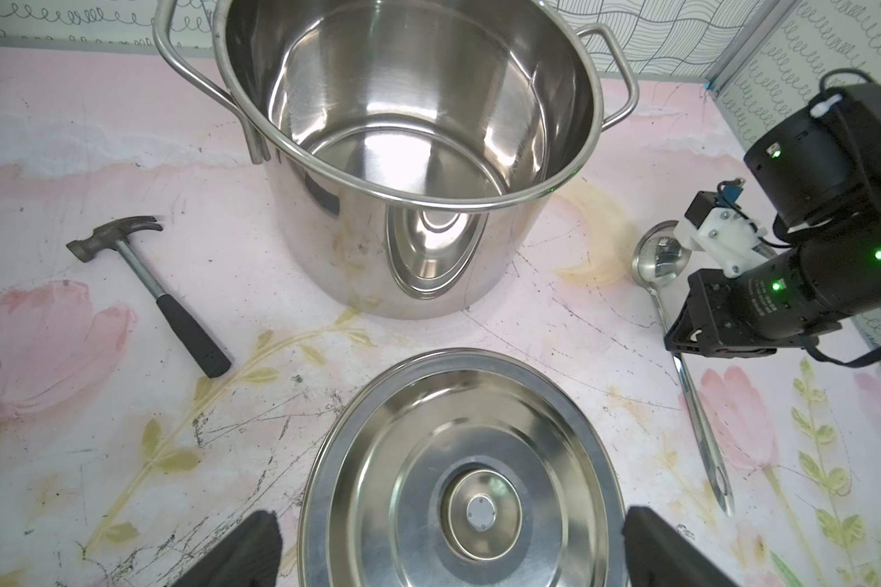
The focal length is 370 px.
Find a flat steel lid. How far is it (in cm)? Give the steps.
Position in the image: (473, 501)
Edge pixels: (304, 504), (621, 504)
Apparent span = 621 - 304 = 317 px
Actual span ≈ 26.4 cm
Distance = focal length · actual span / apparent span = 370 · 26.4 / 317 = 30.8 cm
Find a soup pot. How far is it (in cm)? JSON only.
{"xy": [404, 141], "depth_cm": 44.1}
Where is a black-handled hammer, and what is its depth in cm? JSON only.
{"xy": [151, 284], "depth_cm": 31.3}
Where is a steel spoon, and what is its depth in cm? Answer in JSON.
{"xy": [695, 421], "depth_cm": 37.6}
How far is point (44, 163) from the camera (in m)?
0.35
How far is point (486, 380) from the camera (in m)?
0.34
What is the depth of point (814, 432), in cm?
40.0
